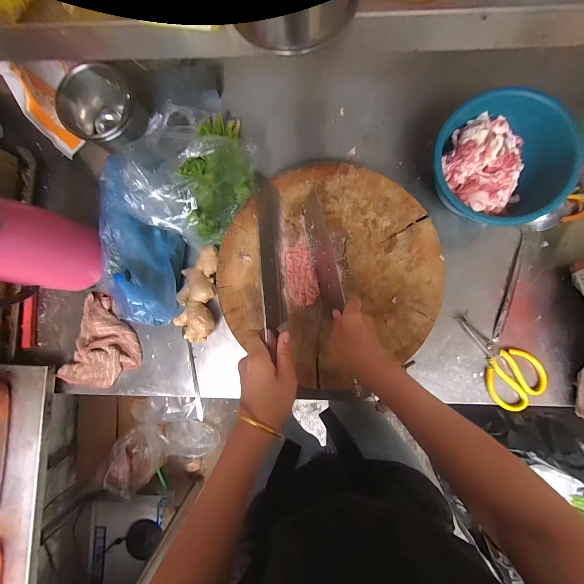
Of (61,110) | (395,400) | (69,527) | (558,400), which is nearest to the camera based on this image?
(395,400)

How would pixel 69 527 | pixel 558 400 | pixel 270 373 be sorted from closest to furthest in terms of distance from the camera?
pixel 270 373
pixel 558 400
pixel 69 527

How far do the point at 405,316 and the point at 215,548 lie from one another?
41.2 cm

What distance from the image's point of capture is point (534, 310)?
1.720 ft

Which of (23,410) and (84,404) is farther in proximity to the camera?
(84,404)

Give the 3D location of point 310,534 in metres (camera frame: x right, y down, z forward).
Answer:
(0.023, 0.311, 0.343)

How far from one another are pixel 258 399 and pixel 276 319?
0.321 ft

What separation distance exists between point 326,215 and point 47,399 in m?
0.621

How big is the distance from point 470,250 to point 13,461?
94.7 centimetres

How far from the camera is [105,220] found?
47.5 cm

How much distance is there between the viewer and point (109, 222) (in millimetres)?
473

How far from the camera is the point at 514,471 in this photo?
0.860 ft

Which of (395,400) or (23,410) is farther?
(23,410)

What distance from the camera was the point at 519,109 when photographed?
45.9 cm

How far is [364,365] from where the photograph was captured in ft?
1.156

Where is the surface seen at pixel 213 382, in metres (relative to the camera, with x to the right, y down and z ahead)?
(-0.161, 0.185, 0.546)

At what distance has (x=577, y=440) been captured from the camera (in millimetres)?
739

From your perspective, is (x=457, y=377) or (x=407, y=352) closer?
(x=407, y=352)

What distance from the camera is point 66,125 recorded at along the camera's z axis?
472 mm

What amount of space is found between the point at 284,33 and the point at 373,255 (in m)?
0.332

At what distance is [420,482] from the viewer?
0.392m

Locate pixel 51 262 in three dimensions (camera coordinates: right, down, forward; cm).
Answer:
(-43.1, -5.3, 47.8)

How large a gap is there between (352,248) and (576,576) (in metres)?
0.429
